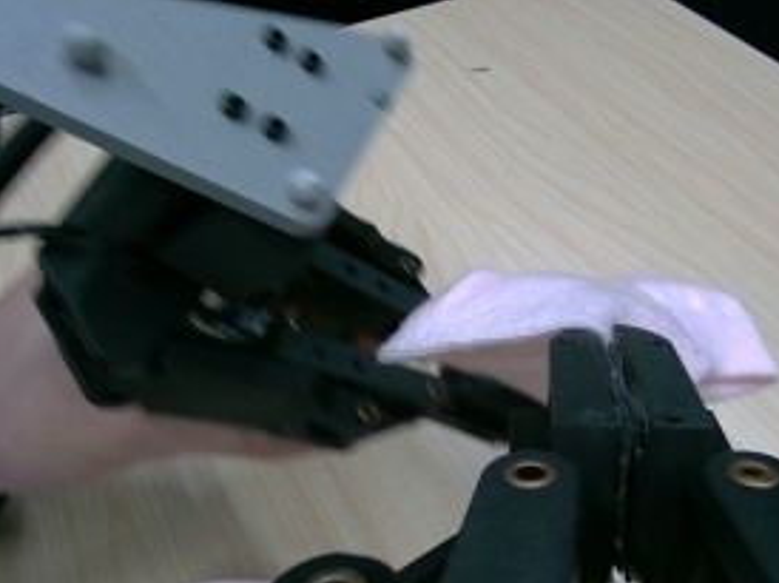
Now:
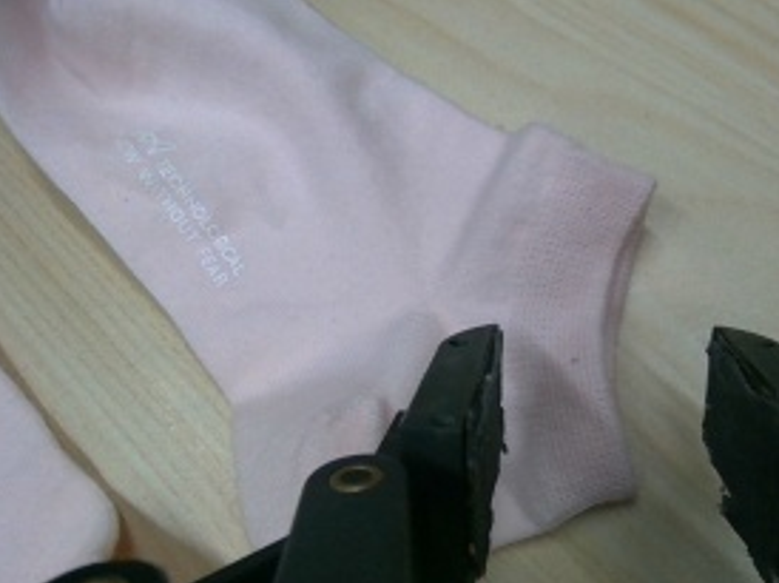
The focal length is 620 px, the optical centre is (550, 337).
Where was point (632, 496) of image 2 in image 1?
out of view
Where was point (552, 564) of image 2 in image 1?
out of view
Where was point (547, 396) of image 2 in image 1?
out of view
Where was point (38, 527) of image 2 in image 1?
out of view
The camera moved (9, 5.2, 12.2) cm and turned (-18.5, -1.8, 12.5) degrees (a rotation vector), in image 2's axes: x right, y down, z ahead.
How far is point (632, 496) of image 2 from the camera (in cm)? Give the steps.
Match in image 1: out of view, so can't triangulate
Estimated depth ≈ 11.6 cm
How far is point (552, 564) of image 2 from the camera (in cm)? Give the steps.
Match in image 1: out of view, so can't triangulate
Estimated depth ≈ 11.3 cm
